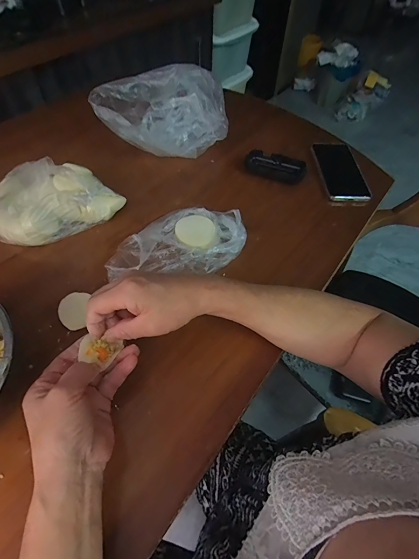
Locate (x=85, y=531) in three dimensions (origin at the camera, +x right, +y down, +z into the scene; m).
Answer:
(-0.094, 0.191, 0.234)

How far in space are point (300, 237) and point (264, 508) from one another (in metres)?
0.375

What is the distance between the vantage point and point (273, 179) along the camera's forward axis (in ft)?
1.901

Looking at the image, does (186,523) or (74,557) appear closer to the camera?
(74,557)

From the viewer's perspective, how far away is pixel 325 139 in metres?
0.685

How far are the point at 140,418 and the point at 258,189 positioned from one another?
415 mm

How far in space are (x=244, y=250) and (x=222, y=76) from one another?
4.356 ft

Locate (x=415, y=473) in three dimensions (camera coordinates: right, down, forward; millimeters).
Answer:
(139, 130, 208)

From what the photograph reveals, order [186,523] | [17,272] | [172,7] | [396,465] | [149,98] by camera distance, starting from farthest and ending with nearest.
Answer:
[172,7] > [186,523] > [149,98] > [17,272] > [396,465]

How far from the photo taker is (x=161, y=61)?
46.21 inches

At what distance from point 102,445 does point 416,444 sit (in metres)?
0.250

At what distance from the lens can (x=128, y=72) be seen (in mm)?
1078

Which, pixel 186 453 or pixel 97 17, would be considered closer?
pixel 186 453

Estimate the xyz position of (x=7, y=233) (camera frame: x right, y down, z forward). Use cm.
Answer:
(-29.3, -6.7, 45.0)

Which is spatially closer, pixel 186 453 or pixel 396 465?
pixel 396 465

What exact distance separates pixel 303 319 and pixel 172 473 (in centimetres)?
22.5

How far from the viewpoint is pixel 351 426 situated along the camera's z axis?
47.4cm

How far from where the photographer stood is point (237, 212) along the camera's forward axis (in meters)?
0.490

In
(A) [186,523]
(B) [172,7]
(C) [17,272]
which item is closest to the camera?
(C) [17,272]

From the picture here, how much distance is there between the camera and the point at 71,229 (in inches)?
18.58

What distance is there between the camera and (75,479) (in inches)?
9.48

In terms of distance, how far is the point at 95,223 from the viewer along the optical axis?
19.31 inches

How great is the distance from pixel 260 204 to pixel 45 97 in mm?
732
